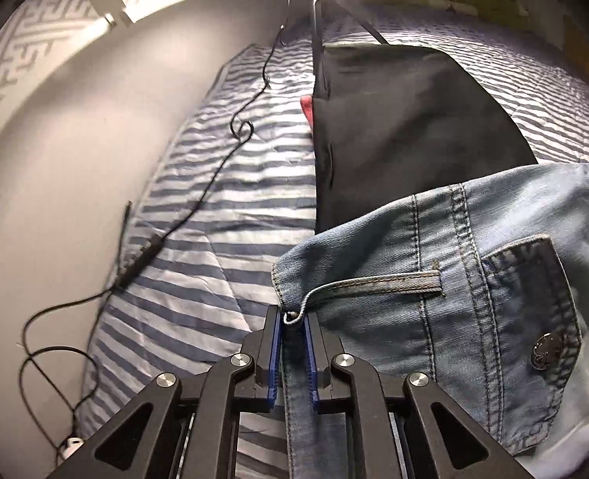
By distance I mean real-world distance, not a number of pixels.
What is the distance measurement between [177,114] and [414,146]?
14.46 inches

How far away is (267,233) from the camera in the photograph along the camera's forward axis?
0.624 ft

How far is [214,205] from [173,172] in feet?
0.374

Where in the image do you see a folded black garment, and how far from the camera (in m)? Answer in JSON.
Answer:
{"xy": [399, 130], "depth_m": 0.155}

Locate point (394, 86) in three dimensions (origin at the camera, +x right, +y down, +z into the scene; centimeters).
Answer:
(9.1, -14.0, 17.6)

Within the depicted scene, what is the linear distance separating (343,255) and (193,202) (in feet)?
0.606

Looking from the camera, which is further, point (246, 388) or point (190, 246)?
point (190, 246)

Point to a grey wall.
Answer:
[52, 177]

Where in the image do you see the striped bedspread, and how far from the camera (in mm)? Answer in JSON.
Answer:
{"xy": [217, 224], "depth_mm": 213}

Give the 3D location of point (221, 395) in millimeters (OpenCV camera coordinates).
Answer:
(-21, 45, 57)

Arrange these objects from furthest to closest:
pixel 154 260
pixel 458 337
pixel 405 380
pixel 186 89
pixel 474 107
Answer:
pixel 186 89
pixel 154 260
pixel 474 107
pixel 458 337
pixel 405 380

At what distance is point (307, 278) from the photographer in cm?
12.3

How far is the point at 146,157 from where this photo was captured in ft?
0.971

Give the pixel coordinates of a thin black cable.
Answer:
(199, 205)

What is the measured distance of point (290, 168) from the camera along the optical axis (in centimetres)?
21.8

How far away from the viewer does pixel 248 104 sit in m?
0.312

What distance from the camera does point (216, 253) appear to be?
0.197 m

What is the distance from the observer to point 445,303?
0.097 metres

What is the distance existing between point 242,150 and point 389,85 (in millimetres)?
170

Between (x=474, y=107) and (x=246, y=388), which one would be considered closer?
(x=246, y=388)

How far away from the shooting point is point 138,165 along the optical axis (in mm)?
284
